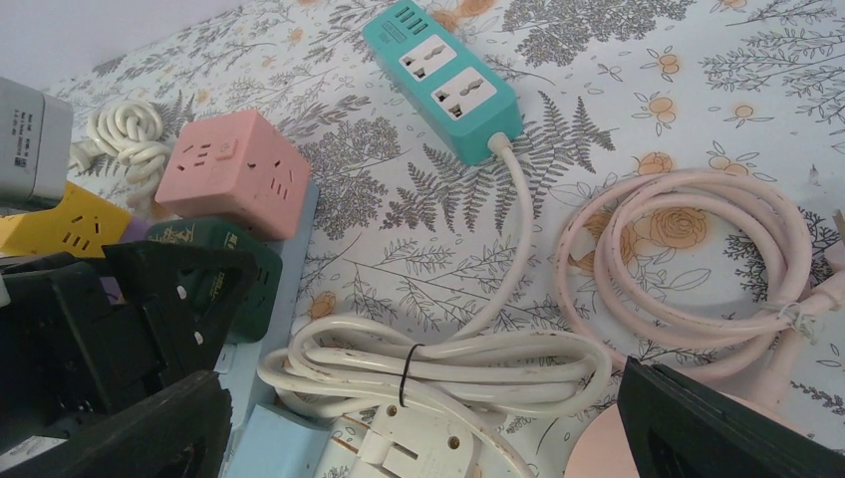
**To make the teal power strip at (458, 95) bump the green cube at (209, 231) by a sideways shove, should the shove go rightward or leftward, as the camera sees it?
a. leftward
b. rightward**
a. leftward

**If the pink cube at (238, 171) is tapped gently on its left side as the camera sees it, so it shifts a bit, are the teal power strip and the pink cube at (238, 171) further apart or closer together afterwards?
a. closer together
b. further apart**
a. closer together

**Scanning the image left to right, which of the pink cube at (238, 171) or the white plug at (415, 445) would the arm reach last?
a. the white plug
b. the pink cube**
a. the white plug

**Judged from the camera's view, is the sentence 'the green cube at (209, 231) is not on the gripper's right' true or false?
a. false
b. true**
b. true

